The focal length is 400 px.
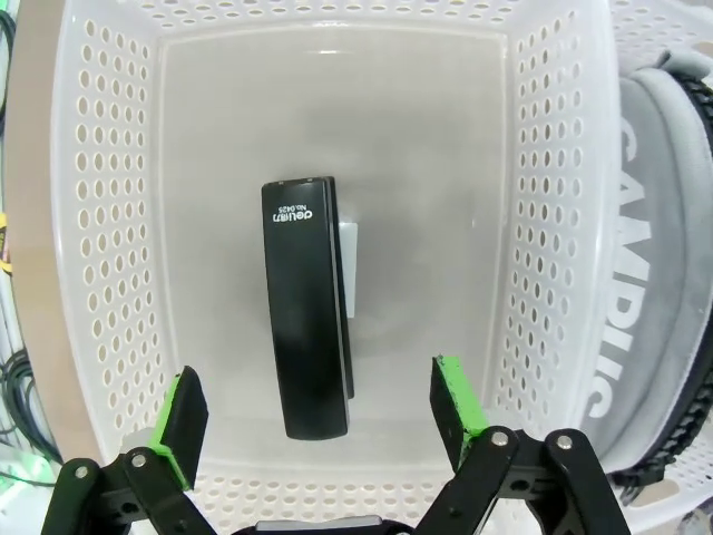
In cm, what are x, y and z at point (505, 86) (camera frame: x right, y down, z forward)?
(7.6, -9.7, 18.2)

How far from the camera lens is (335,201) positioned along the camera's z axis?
0.181 meters

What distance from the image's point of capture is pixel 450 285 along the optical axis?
0.207 metres

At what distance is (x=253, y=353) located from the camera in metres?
0.216

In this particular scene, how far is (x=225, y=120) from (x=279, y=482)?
0.688ft

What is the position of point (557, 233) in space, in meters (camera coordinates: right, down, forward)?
(0.084, -0.018, 0.156)

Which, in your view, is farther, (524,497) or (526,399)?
(526,399)

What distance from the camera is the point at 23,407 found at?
386mm

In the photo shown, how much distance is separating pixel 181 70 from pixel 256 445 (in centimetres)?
21.9

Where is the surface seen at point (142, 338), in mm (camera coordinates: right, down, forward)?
(-110, 32, 187)

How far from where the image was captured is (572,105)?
0.136 metres

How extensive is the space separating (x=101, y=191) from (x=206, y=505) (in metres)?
0.179

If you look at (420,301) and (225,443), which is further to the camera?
(225,443)

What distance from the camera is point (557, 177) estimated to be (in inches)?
6.03

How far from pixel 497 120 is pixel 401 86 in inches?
2.03

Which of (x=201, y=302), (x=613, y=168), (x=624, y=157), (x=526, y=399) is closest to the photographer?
(x=613, y=168)

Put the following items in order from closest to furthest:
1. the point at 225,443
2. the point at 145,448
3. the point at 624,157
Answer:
the point at 145,448 → the point at 624,157 → the point at 225,443

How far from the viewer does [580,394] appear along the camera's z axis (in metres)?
0.145

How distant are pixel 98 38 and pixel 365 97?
0.424 ft

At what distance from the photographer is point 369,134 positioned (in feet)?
0.620

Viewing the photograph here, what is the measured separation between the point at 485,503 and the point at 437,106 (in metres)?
0.173

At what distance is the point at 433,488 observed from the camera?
0.742 feet

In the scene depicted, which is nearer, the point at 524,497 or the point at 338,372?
the point at 524,497
